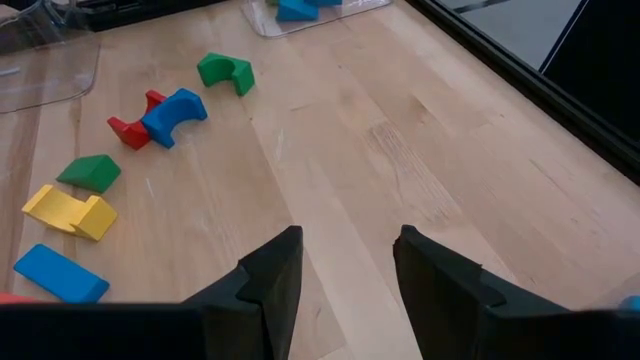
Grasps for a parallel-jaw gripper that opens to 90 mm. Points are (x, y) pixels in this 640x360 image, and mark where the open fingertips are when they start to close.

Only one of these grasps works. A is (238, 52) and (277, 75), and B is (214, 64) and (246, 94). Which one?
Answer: B

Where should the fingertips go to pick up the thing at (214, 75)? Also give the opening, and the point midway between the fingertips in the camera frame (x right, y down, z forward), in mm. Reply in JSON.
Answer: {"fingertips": [[220, 85], [253, 67]], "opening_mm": 50, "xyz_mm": [-106, -131, 405]}

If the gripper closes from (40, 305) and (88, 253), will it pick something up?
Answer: Yes

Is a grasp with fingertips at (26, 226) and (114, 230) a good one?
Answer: Yes

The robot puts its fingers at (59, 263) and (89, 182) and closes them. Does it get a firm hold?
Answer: No

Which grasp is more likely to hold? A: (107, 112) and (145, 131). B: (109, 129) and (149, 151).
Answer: B

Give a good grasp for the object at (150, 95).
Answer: [[136, 116], [184, 134]]

